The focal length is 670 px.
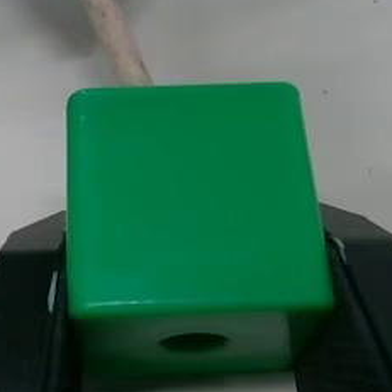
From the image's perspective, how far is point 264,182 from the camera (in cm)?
7.6

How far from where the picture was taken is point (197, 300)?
6.9 centimetres

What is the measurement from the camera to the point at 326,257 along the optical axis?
7.4 centimetres

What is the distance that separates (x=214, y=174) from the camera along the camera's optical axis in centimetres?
7.6

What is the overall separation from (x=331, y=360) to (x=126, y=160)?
31 mm

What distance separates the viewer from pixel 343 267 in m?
0.073

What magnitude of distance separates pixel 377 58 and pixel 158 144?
0.057m

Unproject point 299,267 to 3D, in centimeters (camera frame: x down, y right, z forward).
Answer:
(0.7, 1.1, 7.2)

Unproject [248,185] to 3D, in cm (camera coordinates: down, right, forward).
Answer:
(-0.1, 0.6, 7.5)

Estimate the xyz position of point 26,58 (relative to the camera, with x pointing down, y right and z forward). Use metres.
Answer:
(-0.025, -0.031, 0.119)

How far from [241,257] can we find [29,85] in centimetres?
6.2

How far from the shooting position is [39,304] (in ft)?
0.217

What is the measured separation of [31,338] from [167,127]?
0.029 metres

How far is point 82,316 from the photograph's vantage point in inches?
2.70

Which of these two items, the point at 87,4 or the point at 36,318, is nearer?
the point at 36,318

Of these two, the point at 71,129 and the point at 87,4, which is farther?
the point at 87,4

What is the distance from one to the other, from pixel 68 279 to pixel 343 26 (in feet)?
0.250

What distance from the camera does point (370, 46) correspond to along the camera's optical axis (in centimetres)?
11.9

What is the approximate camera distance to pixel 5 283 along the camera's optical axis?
68 millimetres
